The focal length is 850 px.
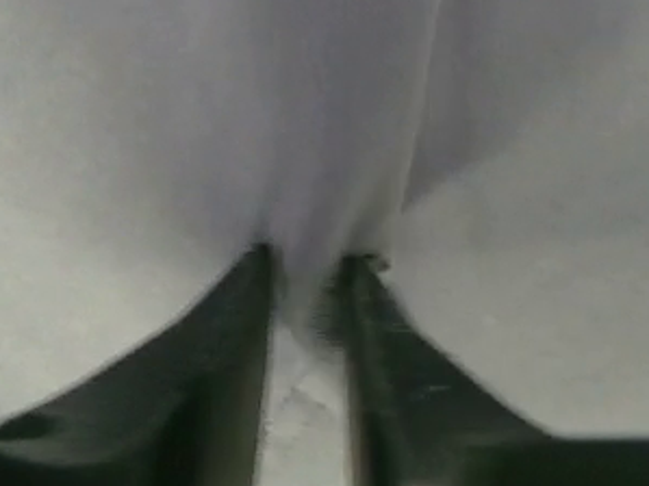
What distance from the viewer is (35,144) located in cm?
14.6

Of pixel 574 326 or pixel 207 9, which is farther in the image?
pixel 574 326

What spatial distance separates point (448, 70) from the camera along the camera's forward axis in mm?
136

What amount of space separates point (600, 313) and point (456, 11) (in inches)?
2.97

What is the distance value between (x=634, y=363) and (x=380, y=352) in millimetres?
103

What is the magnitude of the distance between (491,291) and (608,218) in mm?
27

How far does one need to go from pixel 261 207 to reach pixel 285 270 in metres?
0.015

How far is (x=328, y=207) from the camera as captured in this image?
15.2cm

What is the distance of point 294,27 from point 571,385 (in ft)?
0.342

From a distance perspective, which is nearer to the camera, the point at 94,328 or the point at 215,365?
the point at 215,365

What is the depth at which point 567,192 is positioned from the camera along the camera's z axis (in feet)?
0.499

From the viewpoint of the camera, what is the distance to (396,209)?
0.155m

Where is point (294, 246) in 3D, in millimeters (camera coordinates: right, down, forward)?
(-6, 0, 159)

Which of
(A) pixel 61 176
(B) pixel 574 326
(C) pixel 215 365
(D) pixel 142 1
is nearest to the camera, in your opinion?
(C) pixel 215 365

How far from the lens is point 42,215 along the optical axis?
0.157 metres

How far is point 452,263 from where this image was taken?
164 millimetres

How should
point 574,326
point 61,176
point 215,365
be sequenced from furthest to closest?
point 574,326 > point 61,176 > point 215,365

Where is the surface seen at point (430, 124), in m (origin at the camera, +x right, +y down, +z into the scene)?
(0.018, -0.020, 0.143)

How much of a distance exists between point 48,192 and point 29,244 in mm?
14

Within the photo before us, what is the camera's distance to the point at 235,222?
15.7 cm

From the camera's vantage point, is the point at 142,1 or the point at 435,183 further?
the point at 435,183

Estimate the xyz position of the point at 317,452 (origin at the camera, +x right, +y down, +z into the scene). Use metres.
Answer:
(-0.001, 0.049, 0.203)

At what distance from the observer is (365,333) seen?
107 mm
